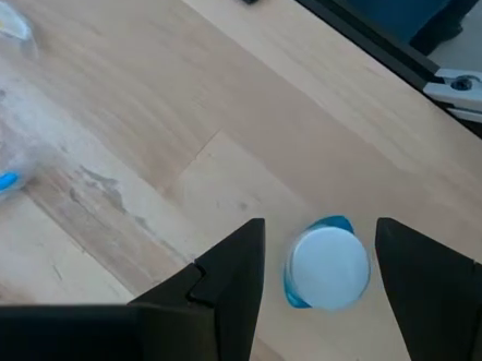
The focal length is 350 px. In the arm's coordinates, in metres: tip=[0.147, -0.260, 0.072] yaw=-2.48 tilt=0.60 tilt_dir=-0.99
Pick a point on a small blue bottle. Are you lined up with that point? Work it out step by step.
Small blue bottle: at (327, 267)
Going straight down, the gripper lands at: (319, 229)
Offset right in the picture ≈ 0.000 m
Offset up in the picture ≈ -0.011 m
Picture right, in the arm's axes = (cos(yaw), sin(yaw)) = (cos(-2.48), sin(-2.48)) = (-0.789, -0.614)
Picture up, in the arm's axes = (-sin(yaw), cos(yaw)) = (0.614, -0.789)
Move = offset right × picture right + offset up × picture up = 0.000 × (-0.789, -0.614) + (-0.011) × (0.614, -0.789) = (-0.007, 0.009) m
Target = tip + move = (0.147, -0.260) + (-0.007, 0.009) = (0.140, -0.251) m
Length of the move = √((-0.007)² + 0.009²) = 0.011 m
Lined up (within 0.02 m)? 0.011 < 0.02, so yes
